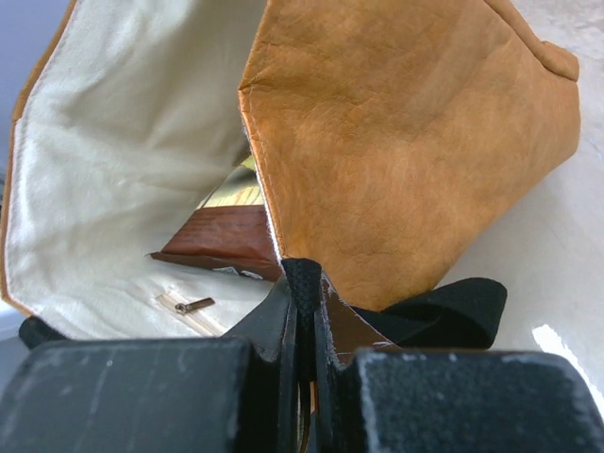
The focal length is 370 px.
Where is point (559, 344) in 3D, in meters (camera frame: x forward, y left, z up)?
(0.315, -0.215, -0.097)

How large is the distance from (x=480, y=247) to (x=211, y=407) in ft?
1.236

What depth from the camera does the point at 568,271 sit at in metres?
0.328

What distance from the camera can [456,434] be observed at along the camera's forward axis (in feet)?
0.095

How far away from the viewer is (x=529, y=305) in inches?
13.10

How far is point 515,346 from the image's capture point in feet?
0.109

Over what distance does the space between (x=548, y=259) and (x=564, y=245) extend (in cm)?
1.8

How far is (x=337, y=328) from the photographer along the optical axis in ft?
0.282

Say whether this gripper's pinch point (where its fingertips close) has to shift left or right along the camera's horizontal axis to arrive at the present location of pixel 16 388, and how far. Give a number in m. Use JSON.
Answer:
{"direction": "left", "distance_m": 0.024}

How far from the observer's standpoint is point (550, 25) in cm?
40.1

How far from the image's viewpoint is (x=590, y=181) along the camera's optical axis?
342 millimetres

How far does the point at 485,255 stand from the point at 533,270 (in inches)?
1.68

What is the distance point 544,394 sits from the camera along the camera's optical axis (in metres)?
0.031

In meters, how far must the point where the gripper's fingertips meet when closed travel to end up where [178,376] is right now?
0.118

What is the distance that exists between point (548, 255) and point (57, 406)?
39.1 centimetres

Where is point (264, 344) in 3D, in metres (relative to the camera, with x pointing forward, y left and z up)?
(0.076, 0.009, -0.023)

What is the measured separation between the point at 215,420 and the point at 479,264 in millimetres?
371

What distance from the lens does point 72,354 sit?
1.30 inches

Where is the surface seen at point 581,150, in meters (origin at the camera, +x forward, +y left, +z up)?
(0.353, -0.263, 0.079)

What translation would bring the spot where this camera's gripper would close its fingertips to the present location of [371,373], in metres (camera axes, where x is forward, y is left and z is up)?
(-0.117, -0.007, 0.006)

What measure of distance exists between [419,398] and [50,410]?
0.030 m
